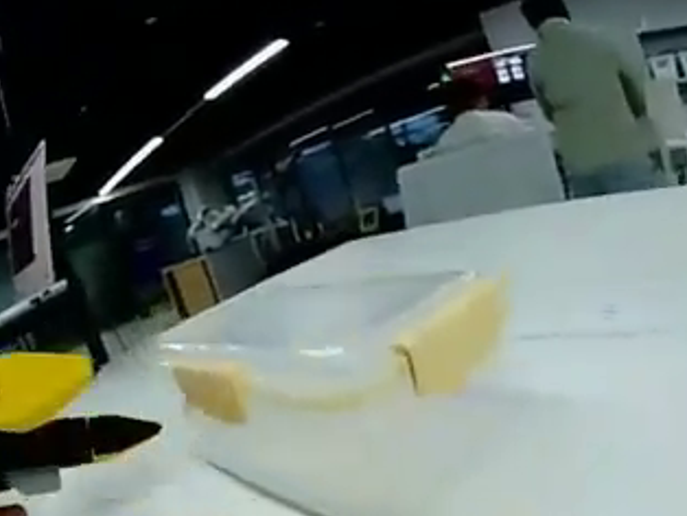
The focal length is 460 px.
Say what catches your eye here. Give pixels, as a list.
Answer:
- clear food container (331, 401)

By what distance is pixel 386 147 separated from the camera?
5.478 metres

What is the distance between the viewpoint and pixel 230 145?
18.808ft

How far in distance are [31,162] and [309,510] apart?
2.716 feet

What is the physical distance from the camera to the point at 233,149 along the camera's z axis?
5.739m

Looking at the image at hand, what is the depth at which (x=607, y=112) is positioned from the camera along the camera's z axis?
6.495 feet

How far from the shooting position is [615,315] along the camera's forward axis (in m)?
0.278

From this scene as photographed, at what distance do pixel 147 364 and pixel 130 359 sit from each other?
0.095 m

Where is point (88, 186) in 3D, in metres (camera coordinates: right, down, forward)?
(-3.273, -1.031, 5.320)

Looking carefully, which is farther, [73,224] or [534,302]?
[73,224]

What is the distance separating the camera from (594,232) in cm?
52.1

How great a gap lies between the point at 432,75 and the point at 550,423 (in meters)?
5.829

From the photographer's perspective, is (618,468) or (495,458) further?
(495,458)

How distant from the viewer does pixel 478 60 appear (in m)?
2.979

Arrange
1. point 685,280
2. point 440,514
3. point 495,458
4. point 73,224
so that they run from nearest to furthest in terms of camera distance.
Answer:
1. point 440,514
2. point 495,458
3. point 685,280
4. point 73,224

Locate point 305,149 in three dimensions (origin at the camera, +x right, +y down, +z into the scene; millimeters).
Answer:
(-469, -1357, 5646)

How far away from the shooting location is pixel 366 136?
5.499 metres

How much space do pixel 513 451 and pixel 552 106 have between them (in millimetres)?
2394
